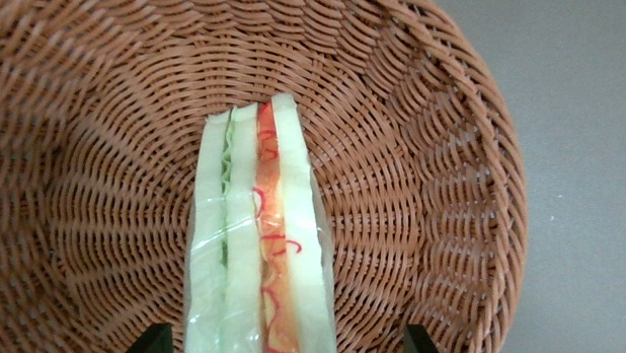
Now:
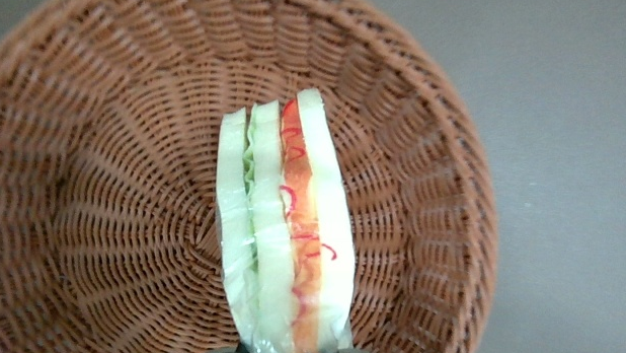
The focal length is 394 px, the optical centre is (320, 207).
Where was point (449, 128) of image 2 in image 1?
[487, 128]
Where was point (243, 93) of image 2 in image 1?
[264, 71]
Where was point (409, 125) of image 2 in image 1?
[442, 121]
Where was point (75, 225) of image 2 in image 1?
[69, 198]
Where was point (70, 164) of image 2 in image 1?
[69, 132]
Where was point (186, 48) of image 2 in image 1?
[206, 16]
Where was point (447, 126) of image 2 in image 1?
[485, 125]
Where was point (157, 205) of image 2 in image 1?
[160, 184]
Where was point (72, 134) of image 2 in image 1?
[74, 99]
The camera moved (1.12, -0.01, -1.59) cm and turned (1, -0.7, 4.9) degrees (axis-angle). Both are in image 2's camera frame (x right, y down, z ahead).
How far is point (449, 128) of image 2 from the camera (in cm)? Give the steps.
Match in image 1: (487, 128)
Lens distortion: small
Corrected for the turn = (487, 128) rotated by (-1, 0.7, -4.9) degrees = (485, 121)
Parallax in x = 485 − 449 = 36 px
Pixels from centre = 485 − 320 = 165 px
Depth = (focal length × move right − pixels from centre × move ahead) ÷ parallax = (394 × 1.12 − 165 × (-1.59)) ÷ 36 = (441.28 − (-262.35)) ÷ 36 = 703.63 ÷ 36 = 19.5 cm
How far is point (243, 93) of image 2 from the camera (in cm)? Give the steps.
Match in image 1: (264, 71)
Lens distortion: small
Corrected for the turn = (264, 71) rotated by (-1, 0.7, -4.9) degrees = (258, 84)
Parallax in x = 258 − 243 = 15 px
Pixels from centre = 258 − 320 = -62 px
Depth = (focal length × move right − pixels from centre × move ahead) ÷ parallax = (394 × 1.12 − (-62) × (-1.59)) ÷ 15 = (441.28 − 98.58) ÷ 15 = 342.7 ÷ 15 = 22.8 cm
